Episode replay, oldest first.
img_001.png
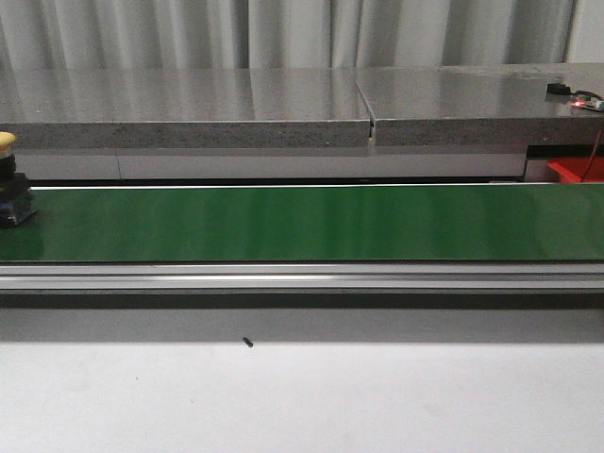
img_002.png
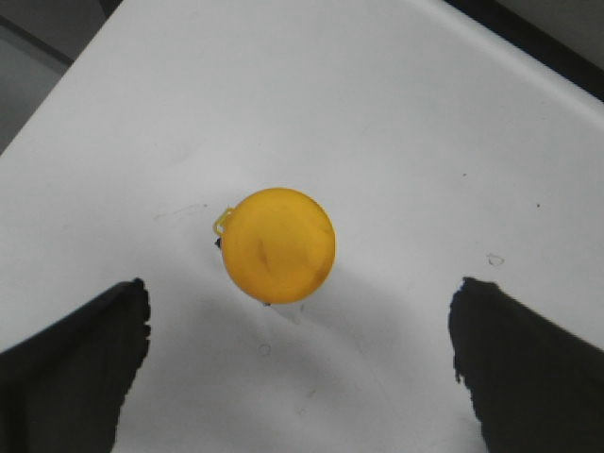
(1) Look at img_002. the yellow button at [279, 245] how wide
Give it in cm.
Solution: 3.9 centimetres
